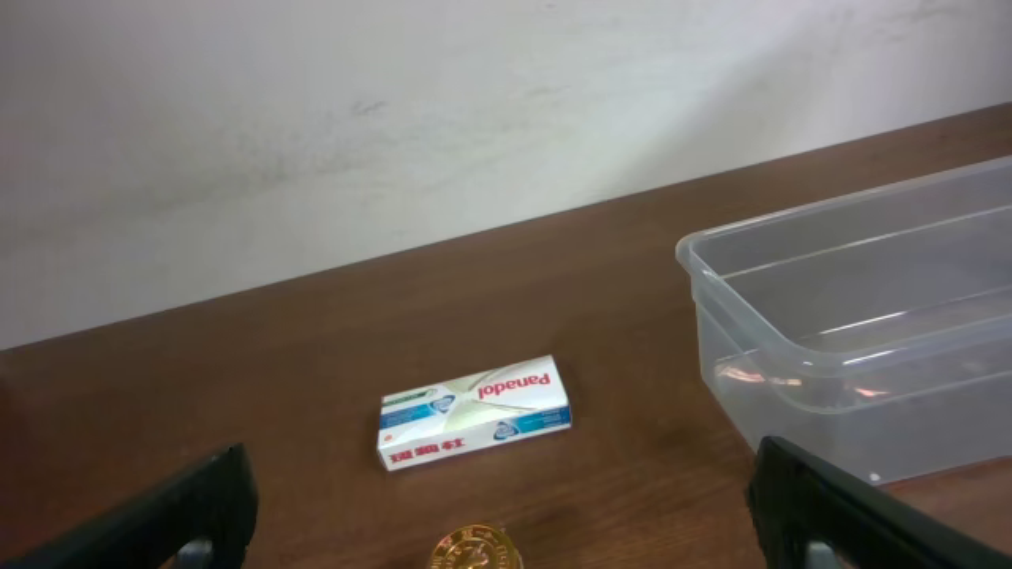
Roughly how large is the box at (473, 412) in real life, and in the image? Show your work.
Physical span ≈ 12.2 cm
Opposite edges: (378, 436), (564, 390)
Span in pixels = sqrt((564 - 378)^2 + (436 - 390)^2) = 192 px
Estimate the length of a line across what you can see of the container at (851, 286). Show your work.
Physical span ≈ 15.6 cm
Opposite edges: (841, 198), (904, 475)
Span in pixels = sqrt((904 - 841)^2 + (475 - 198)^2) = 284 px
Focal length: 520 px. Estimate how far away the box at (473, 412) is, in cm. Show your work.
Distance = focal length * physical span / span in pixels = 520 * 12.2 / 192 = 33.0 cm
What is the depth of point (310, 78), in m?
0.54
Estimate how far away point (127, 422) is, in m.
0.44
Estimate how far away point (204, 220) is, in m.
0.59
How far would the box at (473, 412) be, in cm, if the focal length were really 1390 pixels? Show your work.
Distance = focal length * physical span / span in pixels = 1390 * 12.2 / 192 = 88.3 cm
